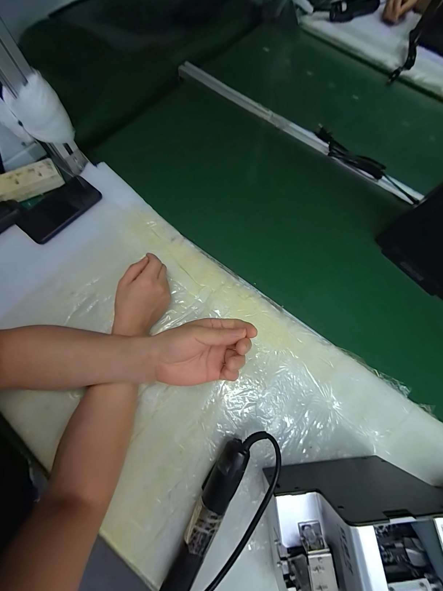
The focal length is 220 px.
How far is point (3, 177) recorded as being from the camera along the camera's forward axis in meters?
0.46

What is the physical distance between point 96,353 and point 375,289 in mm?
784

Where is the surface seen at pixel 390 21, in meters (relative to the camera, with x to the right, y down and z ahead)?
(0.564, -0.917, 0.748)

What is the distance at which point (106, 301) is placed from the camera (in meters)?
0.41

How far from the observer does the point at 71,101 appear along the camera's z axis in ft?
2.03

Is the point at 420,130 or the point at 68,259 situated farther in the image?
the point at 420,130

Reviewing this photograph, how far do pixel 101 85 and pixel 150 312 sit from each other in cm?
67.7

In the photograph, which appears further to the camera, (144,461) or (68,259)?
(68,259)

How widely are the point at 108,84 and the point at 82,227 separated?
1.477 ft

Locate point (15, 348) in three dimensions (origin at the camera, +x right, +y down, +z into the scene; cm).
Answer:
(-27.4, 7.1, 29.7)

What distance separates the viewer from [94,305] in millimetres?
407

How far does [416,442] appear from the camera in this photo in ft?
1.17

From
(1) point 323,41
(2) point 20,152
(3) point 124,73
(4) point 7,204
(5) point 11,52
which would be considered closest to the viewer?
(5) point 11,52

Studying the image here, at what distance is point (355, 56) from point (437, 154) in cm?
40.3

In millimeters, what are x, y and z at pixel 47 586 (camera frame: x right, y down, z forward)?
(-152, 254, 196)

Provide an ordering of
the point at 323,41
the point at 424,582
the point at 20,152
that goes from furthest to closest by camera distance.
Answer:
the point at 323,41, the point at 20,152, the point at 424,582

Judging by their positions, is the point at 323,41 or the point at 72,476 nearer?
the point at 72,476

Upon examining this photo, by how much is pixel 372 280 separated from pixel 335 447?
1.812ft

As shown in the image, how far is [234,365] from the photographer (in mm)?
243

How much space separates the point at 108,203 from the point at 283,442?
0.55m

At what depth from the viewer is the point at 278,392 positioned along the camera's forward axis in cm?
37.5

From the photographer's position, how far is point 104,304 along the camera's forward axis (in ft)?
1.35

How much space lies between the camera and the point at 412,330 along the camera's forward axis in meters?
0.65
